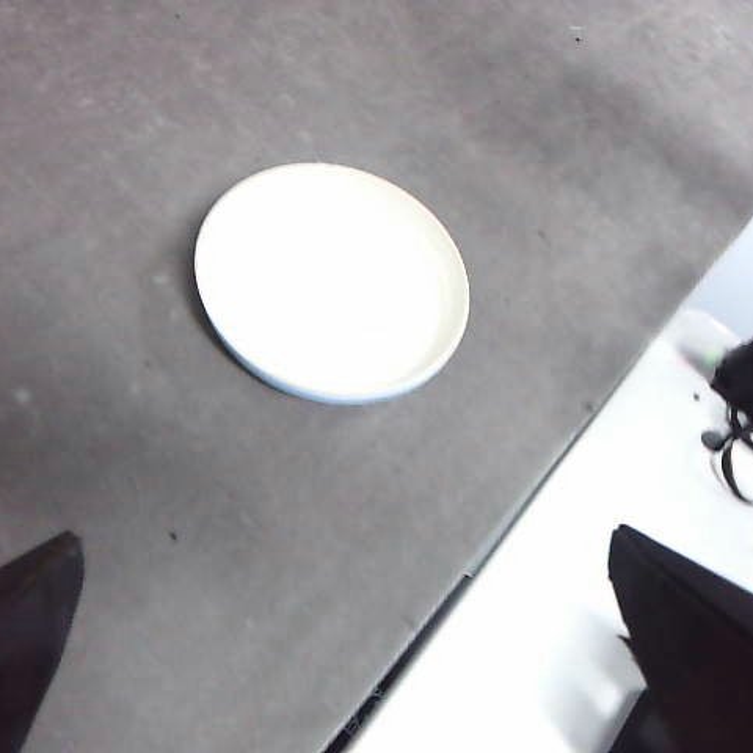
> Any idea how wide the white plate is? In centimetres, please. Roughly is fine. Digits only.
20
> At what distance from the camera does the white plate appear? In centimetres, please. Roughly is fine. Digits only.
54
